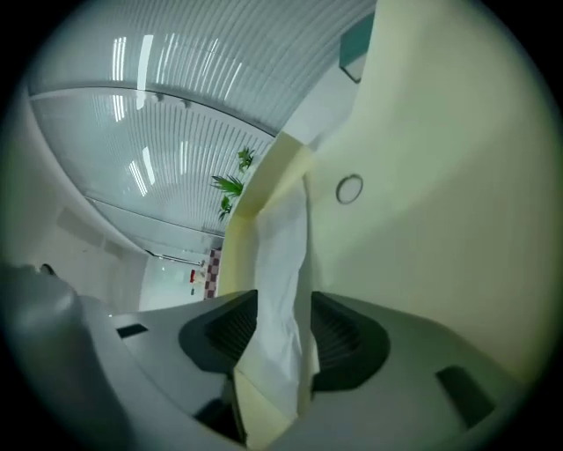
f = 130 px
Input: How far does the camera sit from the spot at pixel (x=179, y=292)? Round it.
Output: roughly 2.6 m
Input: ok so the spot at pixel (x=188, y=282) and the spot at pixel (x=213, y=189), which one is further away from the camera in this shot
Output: the spot at pixel (x=188, y=282)
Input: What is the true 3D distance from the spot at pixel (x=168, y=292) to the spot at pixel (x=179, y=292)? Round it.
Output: roughly 0.3 m
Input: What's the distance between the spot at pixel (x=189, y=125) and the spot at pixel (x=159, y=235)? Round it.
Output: roughly 1.5 m
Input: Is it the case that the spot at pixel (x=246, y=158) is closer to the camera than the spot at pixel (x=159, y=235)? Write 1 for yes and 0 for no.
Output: 1
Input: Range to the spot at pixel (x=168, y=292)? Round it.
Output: roughly 2.5 m
